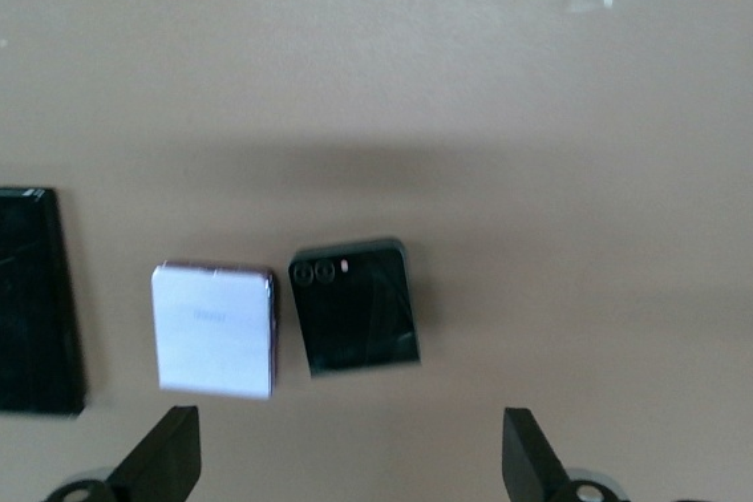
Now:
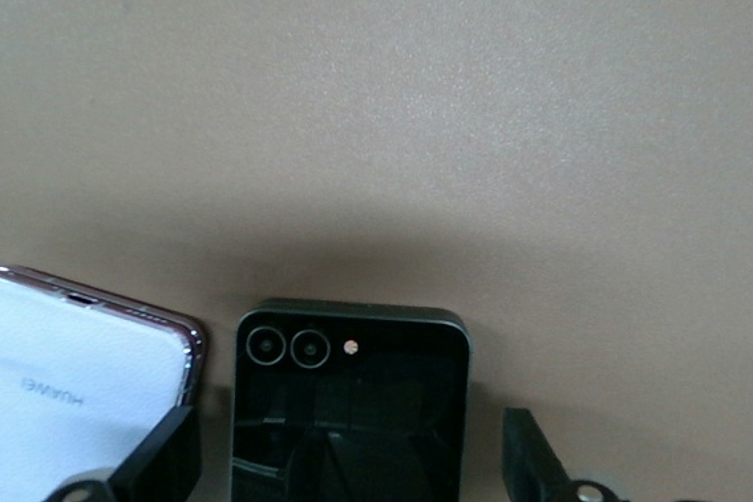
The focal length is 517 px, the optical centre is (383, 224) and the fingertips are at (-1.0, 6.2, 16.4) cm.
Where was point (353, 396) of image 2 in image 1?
[351, 291]
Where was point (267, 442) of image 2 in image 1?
[314, 320]
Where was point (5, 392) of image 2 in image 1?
[188, 320]
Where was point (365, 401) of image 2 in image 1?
[357, 292]
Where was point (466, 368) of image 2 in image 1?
[403, 270]
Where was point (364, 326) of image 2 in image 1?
[348, 255]
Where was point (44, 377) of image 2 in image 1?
[204, 308]
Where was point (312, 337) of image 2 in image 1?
[325, 265]
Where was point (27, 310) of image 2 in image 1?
[186, 280]
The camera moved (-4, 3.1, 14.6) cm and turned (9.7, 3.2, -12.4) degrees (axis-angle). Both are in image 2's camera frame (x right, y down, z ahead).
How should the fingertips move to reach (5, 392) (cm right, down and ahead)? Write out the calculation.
Match in image 1: (188, 320)
Lens distortion: small
With the camera's turn undone = (188, 320) rotated by (-9.7, -3.2, 12.4) degrees = (119, 366)
Disparity in x = 119 - 5 = 114 px
Pixels from centre = 119 - 383 = -264 px
Depth = (focal length * move right - pixels from centre * move ahead) / disparity = (517 * (-4) - (-264) * 14.6) / 114 = (-2068 - (-3854.4)) / 114 = 1786.4 / 114 = 15.7 cm
Right of the camera: about -11.7 cm
Down from the camera: about 5.1 cm
From the fingertips = (right, down, depth) - fingertips = (-11.7, 5.1, 15.7) - (-1.0, 6.2, 16.4) = (-10.7, -1.1, -0.7) cm
Would closing now pinch that exact spot? no
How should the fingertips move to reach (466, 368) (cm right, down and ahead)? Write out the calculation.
Match in image 1: (403, 270)
Lens distortion: small
With the camera's turn undone = (403, 270) rotated by (-9.7, -3.2, 12.4) degrees = (354, 360)
Disparity in x = 354 - 466 = -112 px
Pixels from centre = 354 - 383 = -29 px
Depth = (focal length * move right - pixels from centre * move ahead) / disparity = (517 * (-4) - (-29) * 14.6) / (-112) = (-2068 - (-423.4)) / (-112) = -1644.6 / (-112) = 14.7 cm
Right of the camera = (x - centre x) * depth / focal length = (466 - 383) * 14.7 / 517 = 2.4 cm
Down from the camera = (y - centre y) * depth / focal length = (368 - 224) * 14.7 / 517 = 4.1 cm
From the fingertips = (right, down, depth) - fingertips = (2.4, 4.1, 14.7) - (-1.0, 6.2, 16.4) = (3.4, -2.1, -1.7) cm
Would closing now pinch that exact spot? no
